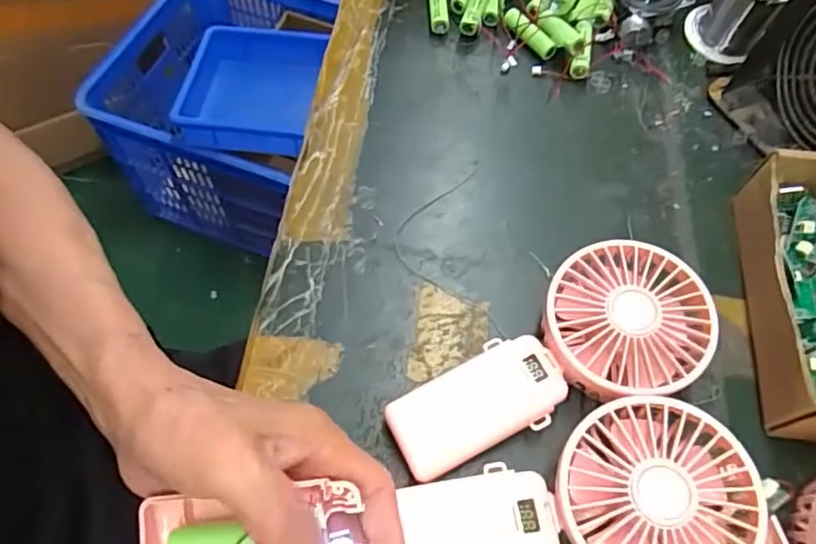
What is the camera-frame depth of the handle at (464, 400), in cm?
31.6
